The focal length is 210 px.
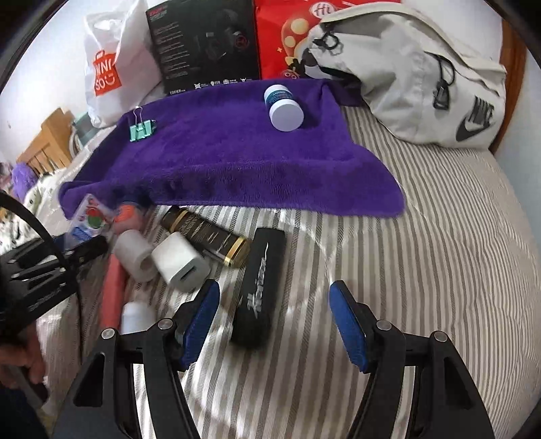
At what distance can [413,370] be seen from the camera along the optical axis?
0.088 metres

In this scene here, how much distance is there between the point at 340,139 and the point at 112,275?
21.9 cm

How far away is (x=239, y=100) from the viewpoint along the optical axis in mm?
262

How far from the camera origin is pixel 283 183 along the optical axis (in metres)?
0.142

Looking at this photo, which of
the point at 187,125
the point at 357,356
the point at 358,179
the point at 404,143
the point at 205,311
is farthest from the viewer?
the point at 187,125

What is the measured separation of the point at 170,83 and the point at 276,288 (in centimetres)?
45.2

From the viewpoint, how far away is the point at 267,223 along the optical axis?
0.155 metres

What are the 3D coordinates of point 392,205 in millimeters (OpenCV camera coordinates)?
(94, -19, 147)

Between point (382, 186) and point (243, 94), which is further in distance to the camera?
point (243, 94)

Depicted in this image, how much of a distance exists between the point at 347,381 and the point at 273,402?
0.044 meters

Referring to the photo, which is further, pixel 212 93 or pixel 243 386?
pixel 212 93

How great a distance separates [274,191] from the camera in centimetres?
14.8

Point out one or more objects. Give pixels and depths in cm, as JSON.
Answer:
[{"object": "black Horizon case", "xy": [259, 290], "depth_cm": 11.8}, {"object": "dark gold-banded tube", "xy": [206, 236], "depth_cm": 14.2}, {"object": "white charger plug", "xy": [180, 261], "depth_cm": 11.5}]

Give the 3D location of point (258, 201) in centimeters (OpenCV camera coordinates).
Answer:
(-1.3, -2.2, 15.7)

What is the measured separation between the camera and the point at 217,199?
0.530 feet

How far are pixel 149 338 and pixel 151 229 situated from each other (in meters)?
0.125

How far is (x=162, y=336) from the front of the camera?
0.064m

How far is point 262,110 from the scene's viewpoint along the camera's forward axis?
247 mm
